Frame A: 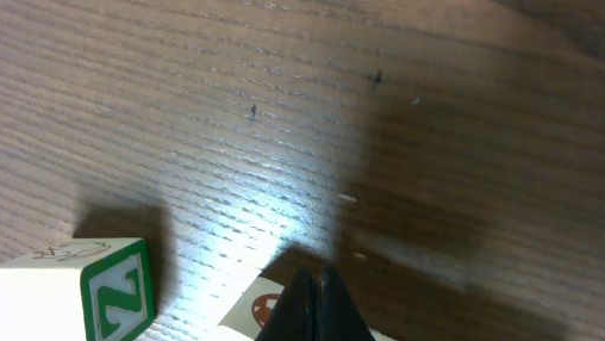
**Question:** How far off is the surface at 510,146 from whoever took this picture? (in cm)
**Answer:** Depth: 10.4 cm.

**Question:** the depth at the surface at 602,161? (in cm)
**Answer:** 10.0 cm or so.

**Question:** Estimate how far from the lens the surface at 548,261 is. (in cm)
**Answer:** It's 10.6 cm away.

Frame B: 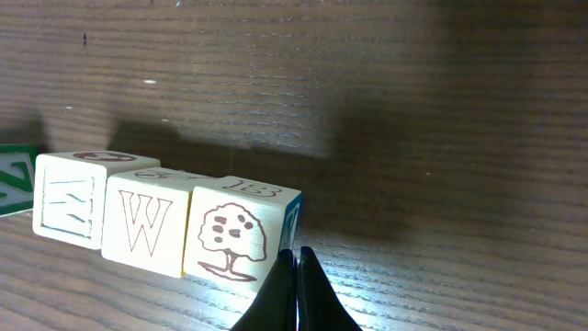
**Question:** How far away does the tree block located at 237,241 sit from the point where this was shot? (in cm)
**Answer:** Around 9.1 cm.

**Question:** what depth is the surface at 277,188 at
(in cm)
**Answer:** The surface at 277,188 sits about 10.9 cm away.

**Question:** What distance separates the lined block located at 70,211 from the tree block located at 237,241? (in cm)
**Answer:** I'd say 6.2 cm.

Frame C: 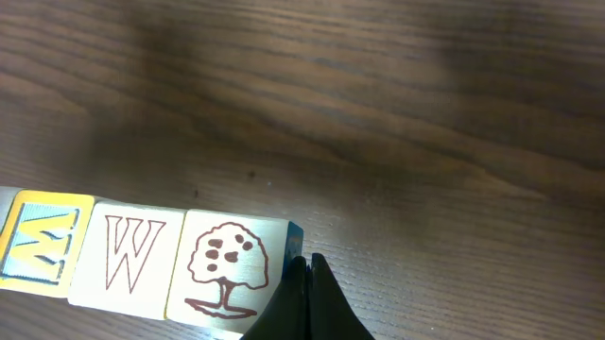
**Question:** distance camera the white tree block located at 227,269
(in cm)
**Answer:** Close to 8.1 cm.

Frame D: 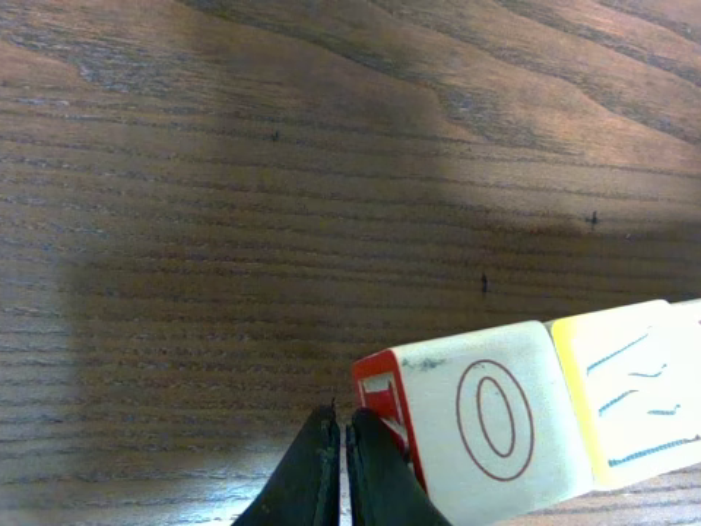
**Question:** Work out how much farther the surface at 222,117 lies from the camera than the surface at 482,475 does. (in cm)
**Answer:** By about 2.8 cm.

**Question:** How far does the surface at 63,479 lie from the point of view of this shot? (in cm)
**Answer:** Approximately 9.4 cm.

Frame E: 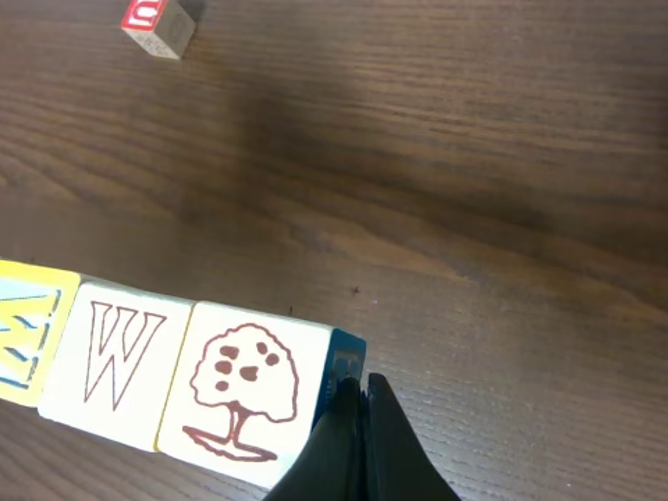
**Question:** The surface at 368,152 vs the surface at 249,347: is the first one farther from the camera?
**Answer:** yes

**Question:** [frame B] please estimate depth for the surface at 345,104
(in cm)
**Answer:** Somewhere near 11.0 cm.

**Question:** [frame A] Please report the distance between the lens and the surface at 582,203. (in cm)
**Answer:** The depth is 10.2 cm.

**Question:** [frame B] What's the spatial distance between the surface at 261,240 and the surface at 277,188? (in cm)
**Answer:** Best guess: 2.4 cm.

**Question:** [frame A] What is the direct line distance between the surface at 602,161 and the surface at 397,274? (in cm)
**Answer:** Roughly 6.3 cm in a straight line.

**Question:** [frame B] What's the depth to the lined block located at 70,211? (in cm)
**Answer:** 10.3 cm from the camera.

